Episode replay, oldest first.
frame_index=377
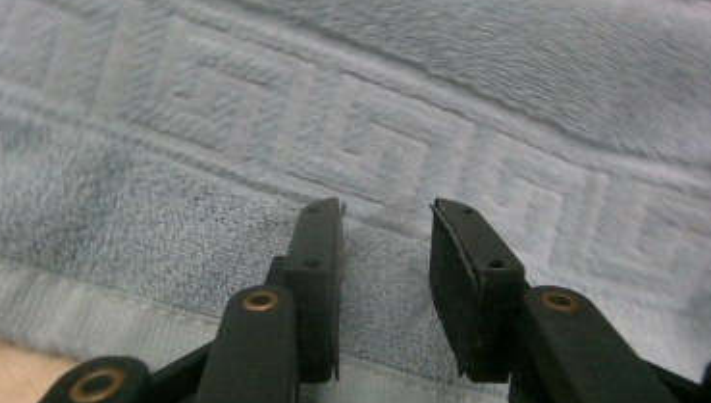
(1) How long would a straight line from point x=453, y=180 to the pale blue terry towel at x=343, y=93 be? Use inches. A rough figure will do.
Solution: 2 inches
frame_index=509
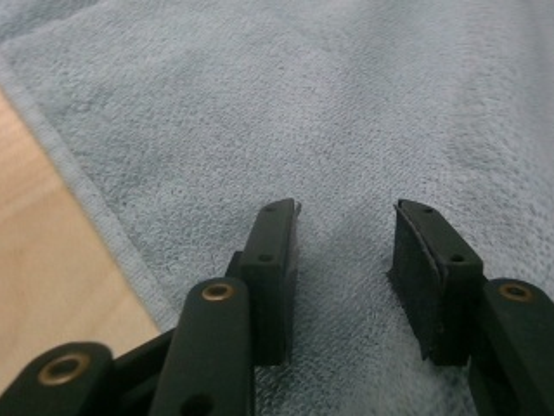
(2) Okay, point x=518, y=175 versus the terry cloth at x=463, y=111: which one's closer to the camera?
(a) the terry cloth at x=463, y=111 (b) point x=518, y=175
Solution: (b)
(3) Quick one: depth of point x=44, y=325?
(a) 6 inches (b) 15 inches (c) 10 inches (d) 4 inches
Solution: (d)
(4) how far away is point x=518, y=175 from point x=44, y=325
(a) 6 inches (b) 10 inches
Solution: (a)
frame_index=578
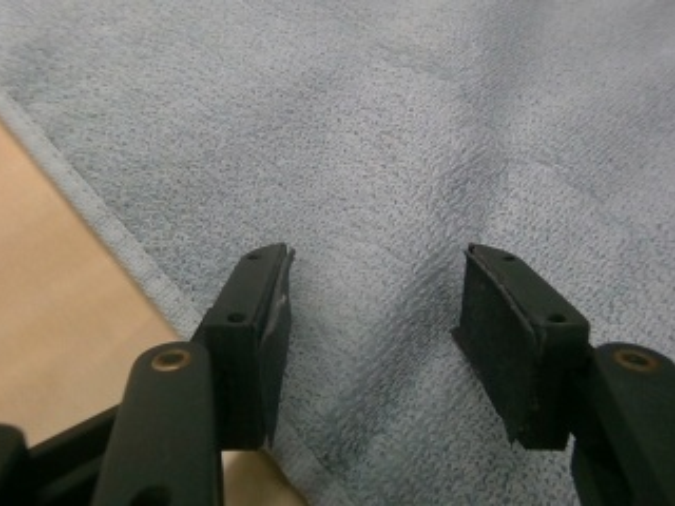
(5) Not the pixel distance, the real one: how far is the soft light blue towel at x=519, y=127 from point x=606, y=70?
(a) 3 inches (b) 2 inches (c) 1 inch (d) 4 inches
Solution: (b)
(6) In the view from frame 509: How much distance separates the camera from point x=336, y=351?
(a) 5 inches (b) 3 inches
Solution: (b)
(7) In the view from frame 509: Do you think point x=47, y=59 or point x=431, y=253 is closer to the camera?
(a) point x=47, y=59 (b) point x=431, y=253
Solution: (b)
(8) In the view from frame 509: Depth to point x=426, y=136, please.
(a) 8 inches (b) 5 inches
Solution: (b)
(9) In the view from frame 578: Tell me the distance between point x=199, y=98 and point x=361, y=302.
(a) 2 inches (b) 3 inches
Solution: (b)
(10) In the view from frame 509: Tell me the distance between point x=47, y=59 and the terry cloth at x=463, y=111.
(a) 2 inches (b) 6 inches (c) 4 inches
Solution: (b)
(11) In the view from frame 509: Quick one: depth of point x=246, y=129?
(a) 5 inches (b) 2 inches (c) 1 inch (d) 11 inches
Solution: (a)
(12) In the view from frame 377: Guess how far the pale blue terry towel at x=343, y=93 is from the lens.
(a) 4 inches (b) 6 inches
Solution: (b)
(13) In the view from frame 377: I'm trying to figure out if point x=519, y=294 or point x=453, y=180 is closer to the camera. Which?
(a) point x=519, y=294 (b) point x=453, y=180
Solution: (a)
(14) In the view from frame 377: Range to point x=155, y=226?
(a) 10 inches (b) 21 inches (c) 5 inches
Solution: (c)
